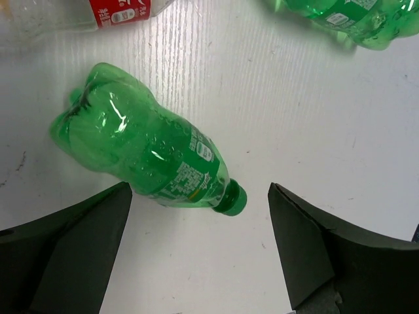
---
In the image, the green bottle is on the left.
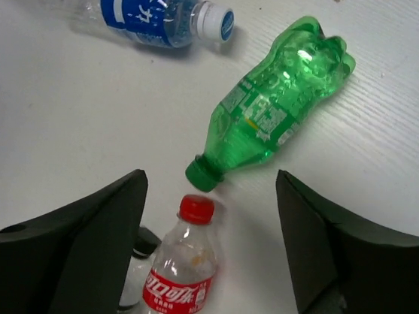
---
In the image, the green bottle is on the right.
